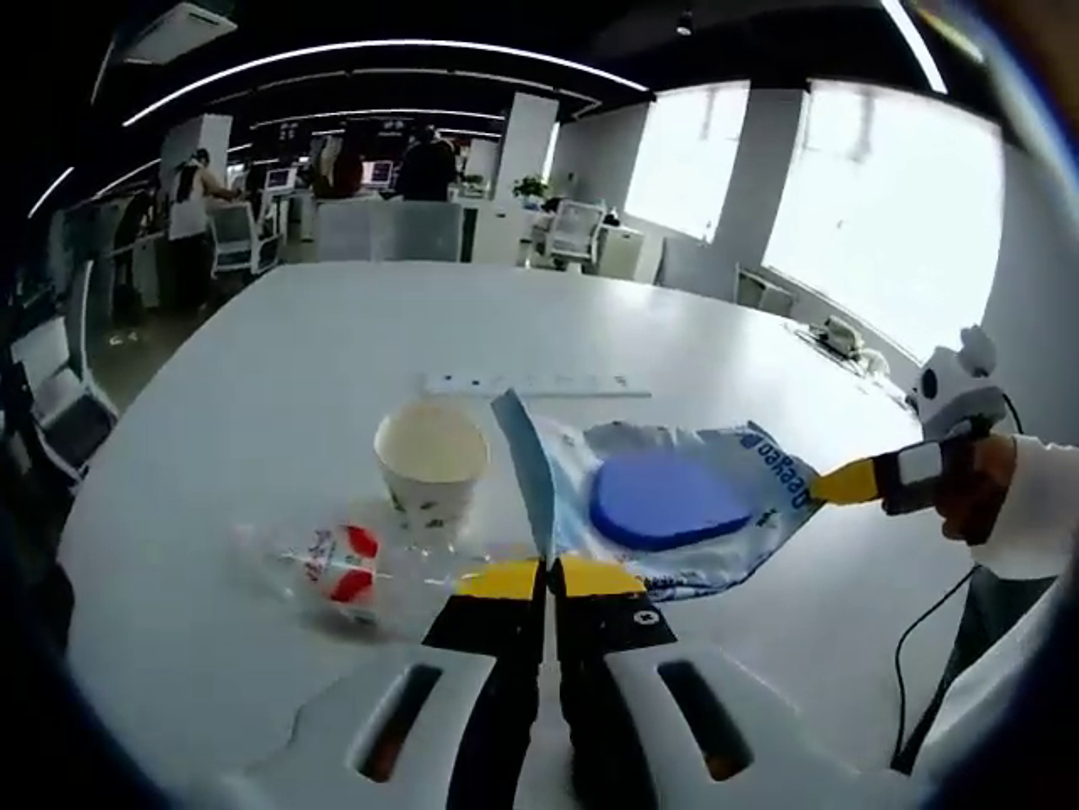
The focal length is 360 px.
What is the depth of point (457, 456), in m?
0.21
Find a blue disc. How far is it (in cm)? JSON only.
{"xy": [658, 498], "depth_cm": 18.6}
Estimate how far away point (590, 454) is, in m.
0.20
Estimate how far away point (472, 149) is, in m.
4.74
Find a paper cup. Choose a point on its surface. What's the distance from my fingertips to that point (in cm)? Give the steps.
Where the fingertips would meet: at (543, 539), depth ≈ 12.4 cm
Paper cup: at (432, 454), depth ≈ 21.0 cm
Ahead = object depth - fingertip depth = 21.0 - 12.4 = 8.6 cm
Right of the fingertips ≈ -7.0 cm
Down from the fingertips ≈ -1.8 cm
Straight-line distance = √(ahead² + right² + down²) = √(8.6² + (-7.0)² + (-1.8)²) = 11.2 cm
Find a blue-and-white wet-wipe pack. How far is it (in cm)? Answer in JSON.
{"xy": [560, 456], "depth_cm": 19.4}
